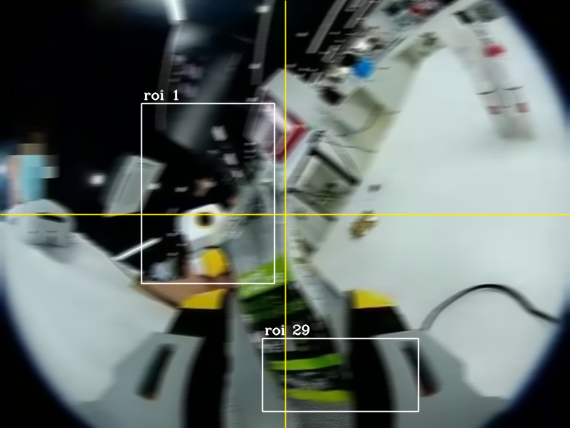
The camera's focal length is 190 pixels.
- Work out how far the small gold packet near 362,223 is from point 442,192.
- 0.6 feet
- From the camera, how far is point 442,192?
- 0.7 feet
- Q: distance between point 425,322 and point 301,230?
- 6.2 feet
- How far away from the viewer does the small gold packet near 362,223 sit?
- 1.3 feet
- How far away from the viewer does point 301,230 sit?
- 6.7 feet
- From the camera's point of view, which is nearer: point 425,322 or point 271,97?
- point 425,322
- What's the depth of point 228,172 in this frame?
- 12.9 feet
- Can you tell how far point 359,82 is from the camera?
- 8.0 feet
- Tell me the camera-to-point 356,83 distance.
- 8.4 feet
